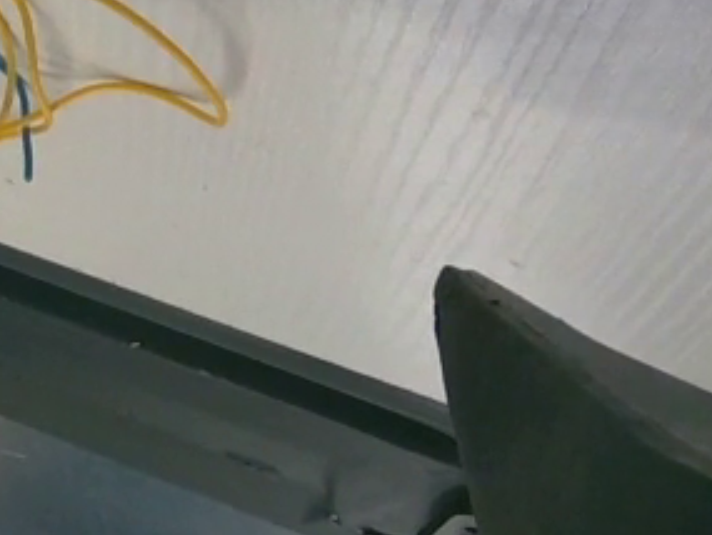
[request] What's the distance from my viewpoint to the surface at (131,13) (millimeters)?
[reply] roughly 184 mm
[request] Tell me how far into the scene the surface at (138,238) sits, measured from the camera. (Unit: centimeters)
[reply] roughly 26.3 cm
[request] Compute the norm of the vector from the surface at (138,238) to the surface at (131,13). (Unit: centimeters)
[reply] roughly 9.1 cm
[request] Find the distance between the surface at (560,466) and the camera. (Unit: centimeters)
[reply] roughly 10.8 cm
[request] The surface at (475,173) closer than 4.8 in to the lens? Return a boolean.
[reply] false
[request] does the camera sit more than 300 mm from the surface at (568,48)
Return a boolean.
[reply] false
